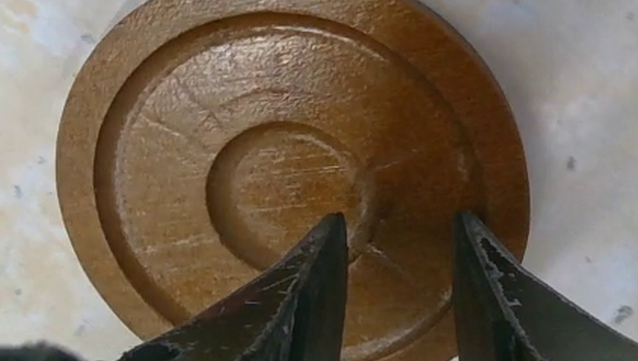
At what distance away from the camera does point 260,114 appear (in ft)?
0.500

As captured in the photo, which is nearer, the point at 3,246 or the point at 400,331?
the point at 400,331

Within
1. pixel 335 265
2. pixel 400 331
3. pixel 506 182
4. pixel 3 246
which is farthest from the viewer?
pixel 3 246

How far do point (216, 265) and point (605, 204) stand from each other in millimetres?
96

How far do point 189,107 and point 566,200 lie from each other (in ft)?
0.300

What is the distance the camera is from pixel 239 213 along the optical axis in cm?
16.4

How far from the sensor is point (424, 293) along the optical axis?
0.160m

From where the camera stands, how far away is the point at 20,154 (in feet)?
0.573

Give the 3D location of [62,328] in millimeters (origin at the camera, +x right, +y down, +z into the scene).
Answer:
(-70, 40, 195)

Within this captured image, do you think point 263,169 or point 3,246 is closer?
point 263,169

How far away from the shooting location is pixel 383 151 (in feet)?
0.491

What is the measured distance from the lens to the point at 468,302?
0.362 ft

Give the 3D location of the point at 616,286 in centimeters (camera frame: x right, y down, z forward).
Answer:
(7.5, 2.7, 15.7)

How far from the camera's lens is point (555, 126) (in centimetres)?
14.4

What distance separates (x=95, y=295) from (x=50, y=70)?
0.204 feet

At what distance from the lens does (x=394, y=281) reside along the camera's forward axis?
16.1 cm

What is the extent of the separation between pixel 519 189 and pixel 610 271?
0.035 m

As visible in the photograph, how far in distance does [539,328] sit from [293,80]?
8.5 centimetres

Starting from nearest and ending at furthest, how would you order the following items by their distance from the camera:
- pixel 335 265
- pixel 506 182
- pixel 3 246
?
pixel 335 265 → pixel 506 182 → pixel 3 246

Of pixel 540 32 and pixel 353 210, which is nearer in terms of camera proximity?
pixel 540 32

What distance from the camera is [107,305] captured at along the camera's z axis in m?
0.180

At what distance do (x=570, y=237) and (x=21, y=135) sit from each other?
13.8 centimetres

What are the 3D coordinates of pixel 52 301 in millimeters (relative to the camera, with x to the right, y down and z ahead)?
(-71, 32, 192)
